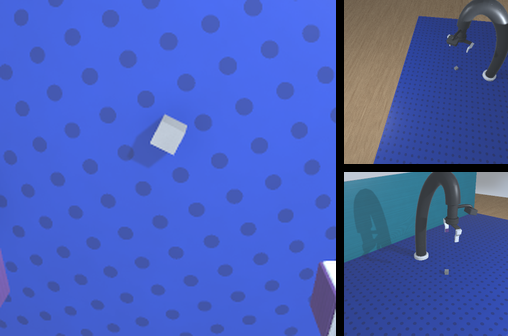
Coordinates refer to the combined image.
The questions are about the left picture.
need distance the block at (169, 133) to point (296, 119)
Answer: I get 106 millimeters.
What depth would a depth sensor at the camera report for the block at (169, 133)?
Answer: About 317 millimeters from the camera.
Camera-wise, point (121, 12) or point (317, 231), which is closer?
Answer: Closer: point (121, 12)
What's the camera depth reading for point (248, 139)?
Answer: Depth: 332 millimeters.
